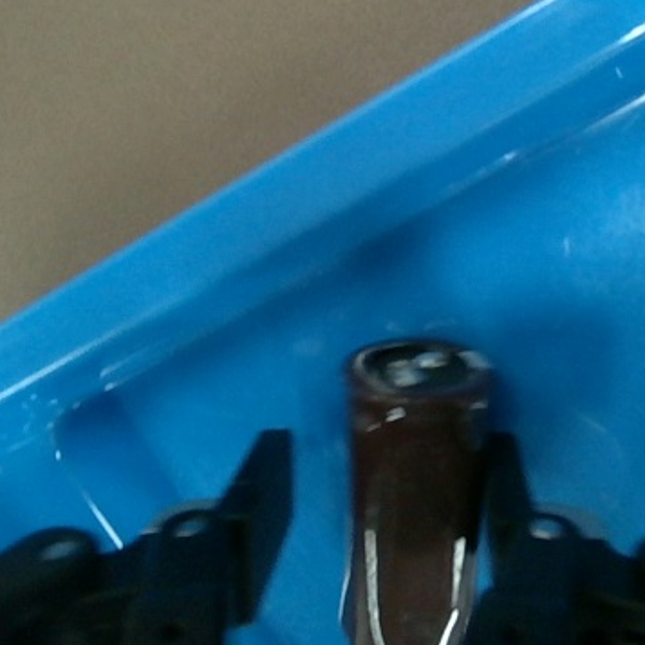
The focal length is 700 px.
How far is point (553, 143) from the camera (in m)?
0.136
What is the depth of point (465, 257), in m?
0.143
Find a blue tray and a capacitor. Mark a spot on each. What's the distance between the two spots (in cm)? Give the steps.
Blue tray: at (560, 203), depth ≈ 13.9 cm
Capacitor: at (420, 392), depth ≈ 13.0 cm
Difference across the image ≈ 4.5 cm
Depth difference = 13.9 - 13.0 = 0.9 cm
Total distance = √(difference across the image² + depth difference²) = √(4.5² + 0.9²) = 4.6 cm
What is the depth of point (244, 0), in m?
0.142
